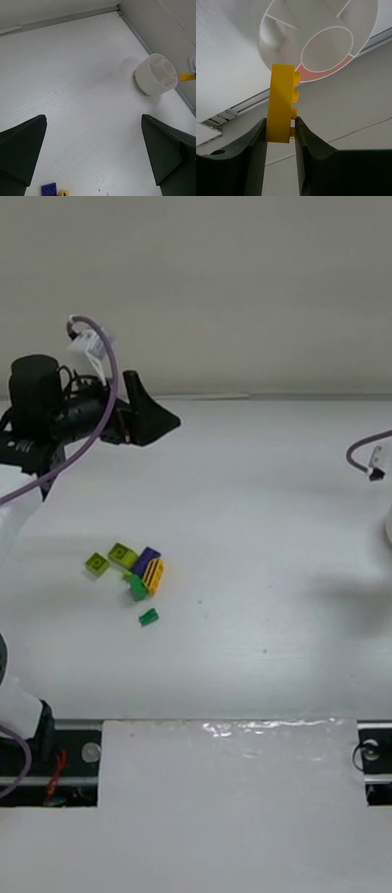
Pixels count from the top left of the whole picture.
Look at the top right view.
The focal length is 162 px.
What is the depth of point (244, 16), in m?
0.243
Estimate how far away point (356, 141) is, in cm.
35.1
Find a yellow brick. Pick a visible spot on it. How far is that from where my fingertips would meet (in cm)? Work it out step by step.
Where the fingertips would meet: pixel (281, 120), depth: about 14.9 cm
Yellow brick: pixel (281, 104), depth: about 12.9 cm
Ahead = object depth - fingertip depth = 12.9 - 14.9 = -2.0 cm
Right of the fingertips: about 0.1 cm
Down from the fingertips: about -1.5 cm
Straight-line distance = sqrt(ahead^2 + right^2 + down^2) = sqrt((-2.0)^2 + 0.1^2 + (-1.5)^2) = 2.5 cm
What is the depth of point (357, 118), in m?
0.370
